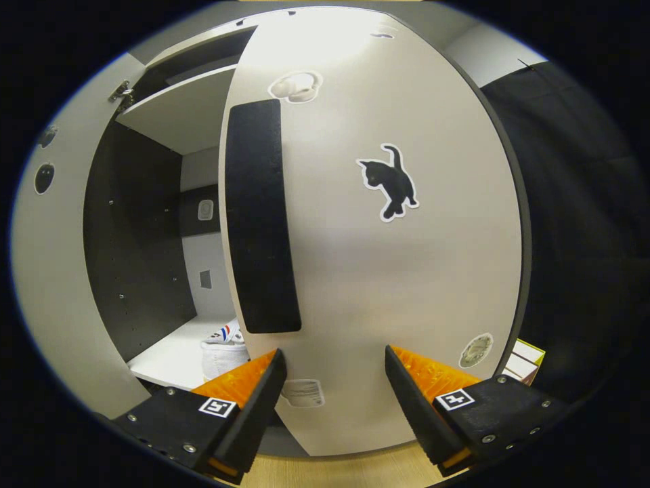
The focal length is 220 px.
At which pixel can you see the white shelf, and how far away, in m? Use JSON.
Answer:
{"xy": [164, 356], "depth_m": 0.225}

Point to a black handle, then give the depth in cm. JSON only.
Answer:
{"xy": [258, 217], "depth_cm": 12.8}

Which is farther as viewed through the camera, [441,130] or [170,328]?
[170,328]

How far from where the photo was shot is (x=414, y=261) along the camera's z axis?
5.53 inches

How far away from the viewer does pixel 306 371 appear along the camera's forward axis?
5.51 inches

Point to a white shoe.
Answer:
[225, 346]

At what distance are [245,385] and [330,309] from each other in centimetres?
7.9

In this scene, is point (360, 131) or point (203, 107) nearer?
point (360, 131)

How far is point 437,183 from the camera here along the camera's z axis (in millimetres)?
139

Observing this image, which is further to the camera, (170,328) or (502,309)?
(170,328)

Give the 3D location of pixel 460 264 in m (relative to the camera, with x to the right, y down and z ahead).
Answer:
(0.104, 0.017, 0.143)

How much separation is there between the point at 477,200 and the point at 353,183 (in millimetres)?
105

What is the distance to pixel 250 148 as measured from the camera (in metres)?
0.124

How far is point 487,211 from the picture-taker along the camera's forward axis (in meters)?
0.142

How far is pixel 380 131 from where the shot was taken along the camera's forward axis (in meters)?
0.136

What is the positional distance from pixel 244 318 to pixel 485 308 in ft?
0.654

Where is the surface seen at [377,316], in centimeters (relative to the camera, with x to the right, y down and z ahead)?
(3.7, 5.8, 14.1)

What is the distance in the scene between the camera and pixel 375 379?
0.143 meters

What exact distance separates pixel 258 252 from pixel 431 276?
0.398 ft

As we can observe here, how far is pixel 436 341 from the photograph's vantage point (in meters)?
0.144
